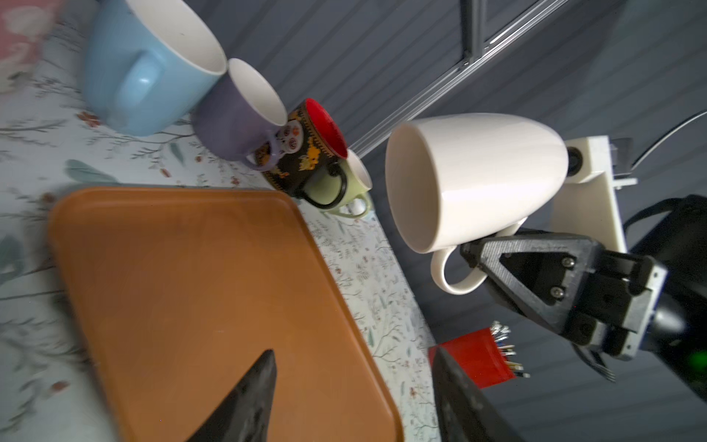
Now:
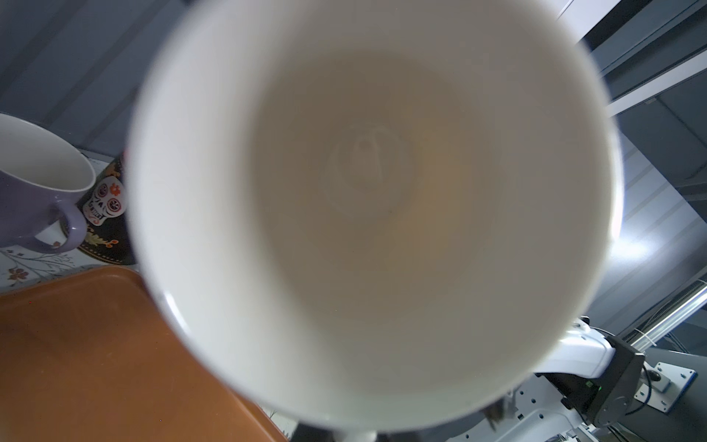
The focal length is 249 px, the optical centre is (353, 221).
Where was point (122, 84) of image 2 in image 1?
[300, 51]
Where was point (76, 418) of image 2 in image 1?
[262, 289]
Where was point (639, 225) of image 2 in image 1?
out of view
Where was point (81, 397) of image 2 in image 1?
[264, 277]
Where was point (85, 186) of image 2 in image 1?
[281, 123]
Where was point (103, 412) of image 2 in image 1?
[275, 293]
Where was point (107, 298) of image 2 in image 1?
[277, 215]
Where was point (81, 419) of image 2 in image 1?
[264, 291]
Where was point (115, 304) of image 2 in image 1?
[281, 221]
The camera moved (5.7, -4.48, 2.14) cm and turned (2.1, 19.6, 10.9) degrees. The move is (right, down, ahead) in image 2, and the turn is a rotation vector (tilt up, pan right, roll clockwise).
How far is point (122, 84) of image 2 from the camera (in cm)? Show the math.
Same point in image 1: (300, 51)
Lens distortion: small, but non-square pixels can throw off triangulation
Depth: about 38.9 cm
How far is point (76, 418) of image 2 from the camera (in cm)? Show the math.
Same point in image 1: (262, 289)
Lens distortion: small, but non-square pixels can throw off triangulation
Depth: about 20.4 cm
